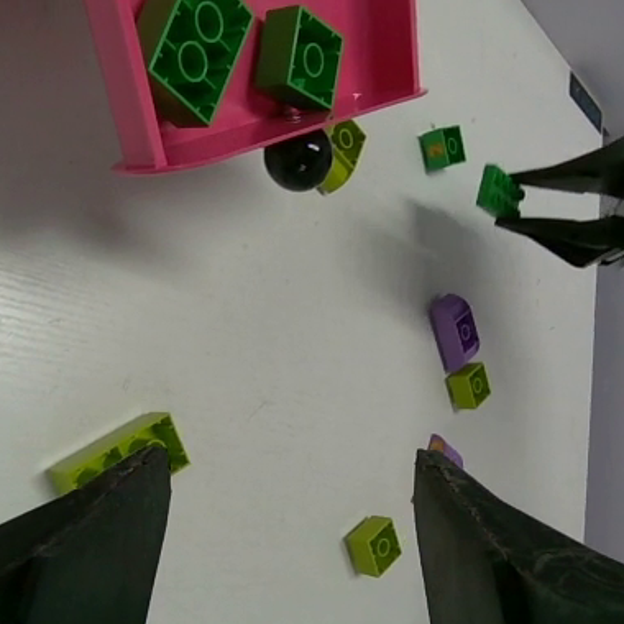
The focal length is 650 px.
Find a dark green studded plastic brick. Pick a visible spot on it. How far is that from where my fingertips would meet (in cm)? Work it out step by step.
Where the fingertips would meet: pixel (289, 463), depth ≈ 14.9 cm
Dark green studded plastic brick: pixel (301, 51), depth ≈ 26.8 cm
Ahead = object depth − fingertip depth = 26.8 − 14.9 = 11.9 cm
Right of the fingertips ≈ 0.1 cm
Down from the fingertips ≈ -15.8 cm
Distance = √(ahead² + right² + down²) = √(11.9² + 0.1² + (-15.8)²) = 19.8 cm
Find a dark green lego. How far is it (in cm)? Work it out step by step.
Position in the image: (501, 196)
Edge pixels: (495, 217), (506, 174)
Size in pixels = √((506 − 495)² + (217 − 174)²) = 44 px
Actual size ≈ 3.4 cm
Distance from the camera = focal length × actual size / size in pixels = 650 × 3.4 / 44 = 50.2 cm
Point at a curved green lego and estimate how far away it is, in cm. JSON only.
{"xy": [151, 429], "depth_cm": 34.1}
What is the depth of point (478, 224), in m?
0.619
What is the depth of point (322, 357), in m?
0.460
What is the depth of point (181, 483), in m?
0.373
